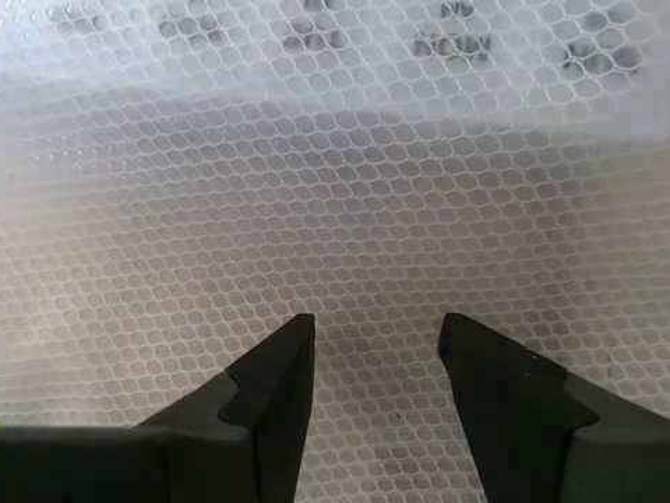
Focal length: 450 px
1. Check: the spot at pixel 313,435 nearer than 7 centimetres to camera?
no
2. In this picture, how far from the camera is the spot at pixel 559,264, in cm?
Its depth is about 10.4 centimetres.
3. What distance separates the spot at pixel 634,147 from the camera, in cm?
It's 10.2 centimetres away.
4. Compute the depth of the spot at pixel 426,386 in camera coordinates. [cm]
10.8 centimetres, roughly.
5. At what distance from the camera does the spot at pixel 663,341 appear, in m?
Roughly 0.100 metres.
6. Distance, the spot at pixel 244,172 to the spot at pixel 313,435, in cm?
About 6.8 centimetres, straight-line.
